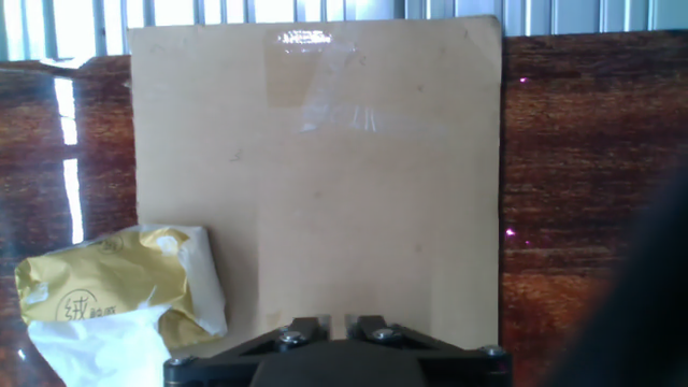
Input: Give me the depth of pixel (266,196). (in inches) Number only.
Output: 15.5
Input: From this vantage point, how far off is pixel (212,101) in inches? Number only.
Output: 15.2
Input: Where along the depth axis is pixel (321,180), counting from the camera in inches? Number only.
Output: 15.4
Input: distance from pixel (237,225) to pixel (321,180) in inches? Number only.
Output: 3.1
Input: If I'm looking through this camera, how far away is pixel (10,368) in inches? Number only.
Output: 16.2
